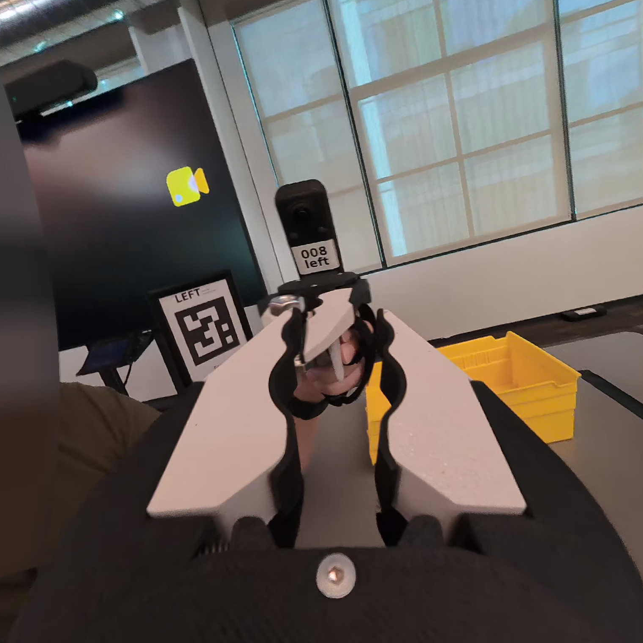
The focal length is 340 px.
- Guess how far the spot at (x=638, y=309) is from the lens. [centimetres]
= 252.6
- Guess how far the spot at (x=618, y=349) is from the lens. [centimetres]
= 63.7
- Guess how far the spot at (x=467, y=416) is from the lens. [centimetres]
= 7.8
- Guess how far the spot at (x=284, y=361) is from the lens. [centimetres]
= 10.2
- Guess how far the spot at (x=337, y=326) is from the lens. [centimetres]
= 21.3
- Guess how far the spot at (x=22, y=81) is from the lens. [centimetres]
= 139.2
